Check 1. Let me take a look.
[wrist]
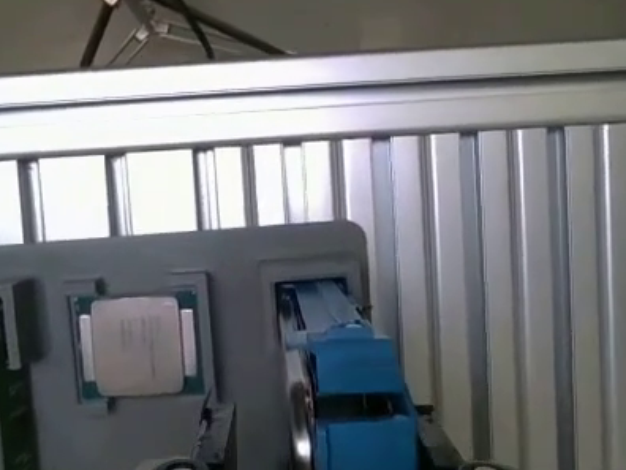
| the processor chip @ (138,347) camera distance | 25.7 centimetres |
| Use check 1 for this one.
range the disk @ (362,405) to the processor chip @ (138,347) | 15.0 centimetres |
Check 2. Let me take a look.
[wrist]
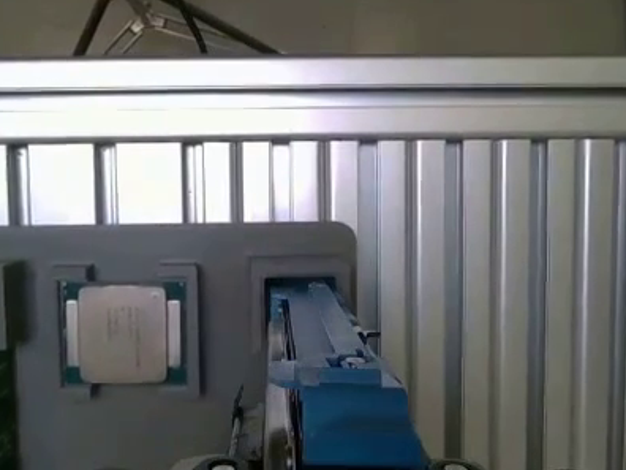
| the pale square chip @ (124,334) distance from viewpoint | 25.9 centimetres |
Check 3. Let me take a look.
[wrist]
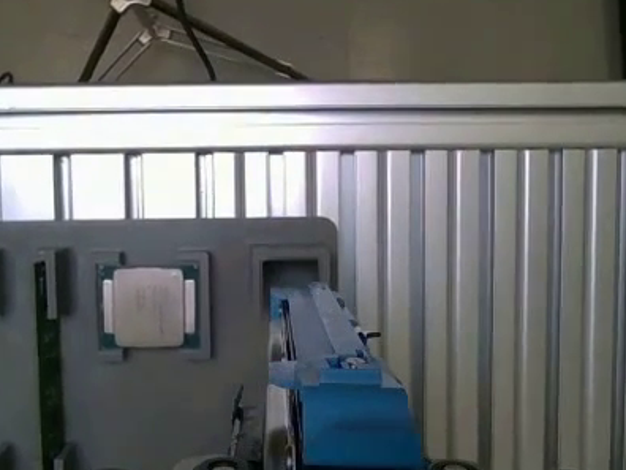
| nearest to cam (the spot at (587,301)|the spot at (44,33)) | the spot at (587,301) |
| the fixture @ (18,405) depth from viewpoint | 33.3 centimetres |
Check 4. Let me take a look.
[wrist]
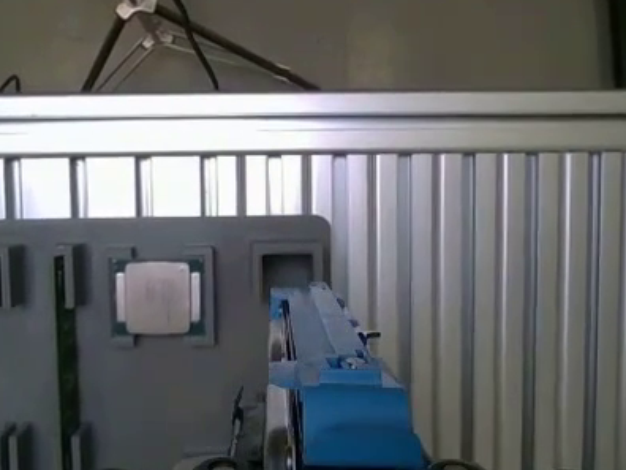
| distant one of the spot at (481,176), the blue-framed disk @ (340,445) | the spot at (481,176) |
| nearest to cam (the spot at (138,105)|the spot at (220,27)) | the spot at (138,105) |
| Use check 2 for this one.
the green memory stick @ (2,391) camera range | 25.8 centimetres |
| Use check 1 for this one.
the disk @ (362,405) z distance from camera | 13.3 centimetres |
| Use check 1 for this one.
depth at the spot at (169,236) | 26.9 centimetres |
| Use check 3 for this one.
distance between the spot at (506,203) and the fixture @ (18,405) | 29.9 centimetres |
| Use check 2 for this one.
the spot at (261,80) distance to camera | 27.8 centimetres |
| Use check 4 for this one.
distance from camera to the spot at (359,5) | 116.2 centimetres |
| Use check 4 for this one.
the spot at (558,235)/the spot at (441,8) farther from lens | the spot at (441,8) |
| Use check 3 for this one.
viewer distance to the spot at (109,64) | 104.4 centimetres |
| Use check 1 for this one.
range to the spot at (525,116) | 28.7 centimetres |
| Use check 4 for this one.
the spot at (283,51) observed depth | 114.8 centimetres |
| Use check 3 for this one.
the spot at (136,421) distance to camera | 34.0 centimetres |
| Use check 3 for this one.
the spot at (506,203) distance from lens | 36.2 centimetres |
